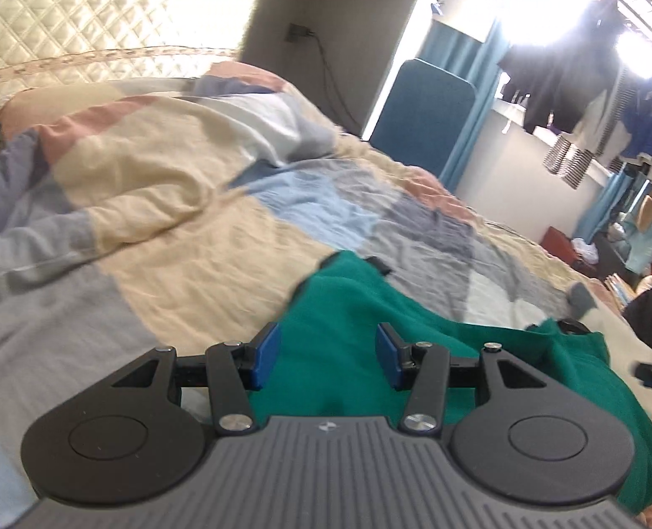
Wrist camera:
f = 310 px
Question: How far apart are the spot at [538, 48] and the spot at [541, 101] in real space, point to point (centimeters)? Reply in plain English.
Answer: About 38.9 centimeters apart.

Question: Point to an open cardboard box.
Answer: The camera can't see the open cardboard box from here.

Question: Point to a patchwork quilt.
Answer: [170, 212]

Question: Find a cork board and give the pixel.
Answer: I don't see any cork board in this image.

